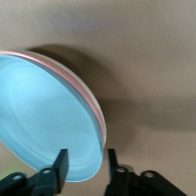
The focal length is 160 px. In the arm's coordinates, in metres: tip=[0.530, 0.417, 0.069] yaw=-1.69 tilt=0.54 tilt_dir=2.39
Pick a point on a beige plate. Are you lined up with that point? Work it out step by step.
Beige plate: at (104, 130)
Going straight down, the gripper lands at: (105, 118)
Offset right in the picture ≈ 0.010 m
Offset up in the picture ≈ 0.017 m (measured in the arm's xy plane; from this camera angle, the point appears below the landing spot)
Picture right, in the arm's axes = (cos(yaw), sin(yaw)) = (cos(-1.69), sin(-1.69)) = (-0.119, -0.993)
Picture up, in the arm's axes = (-sin(yaw), cos(yaw)) = (0.993, -0.119)
Move = offset right × picture right + offset up × picture up = 0.010 × (-0.119, -0.993) + 0.017 × (0.993, -0.119) = (0.016, -0.012) m
Goal = tip + move = (0.530, 0.417) + (0.016, -0.012) = (0.546, 0.405) m
Length of the move = √(0.016² + (-0.012)²) = 0.02000 m
Lined up (within 0.02 m)? 0.02000 ≥ 0.02, so no
